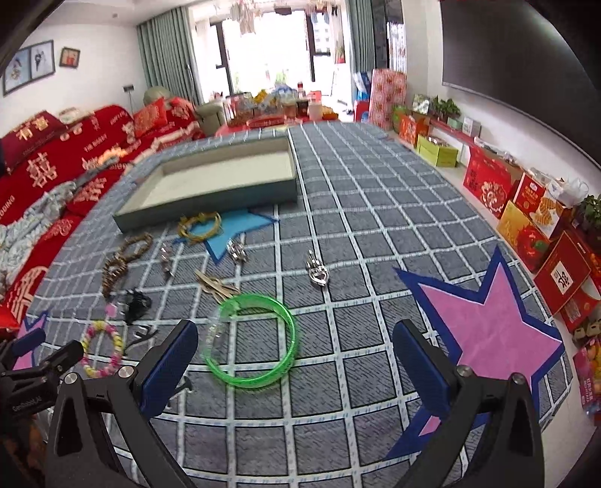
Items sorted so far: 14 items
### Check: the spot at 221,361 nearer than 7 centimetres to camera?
nope

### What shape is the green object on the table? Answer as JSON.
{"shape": "ring"}

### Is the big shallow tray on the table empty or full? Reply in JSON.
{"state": "empty"}

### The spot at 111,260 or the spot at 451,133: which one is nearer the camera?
the spot at 111,260

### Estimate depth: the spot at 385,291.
18.7 centimetres

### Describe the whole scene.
A table with a grey checked cloth stands in a bright living room, holding a large tray, star shapes, a green ring, bracelets and other small trinkets. A sofa with red patterned covers is on the left, and colourful boxes and a large dark screen are on the right. Dark gripper fingers show at the bottom of the view.

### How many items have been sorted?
14 items

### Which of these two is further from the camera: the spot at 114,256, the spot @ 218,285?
the spot at 114,256

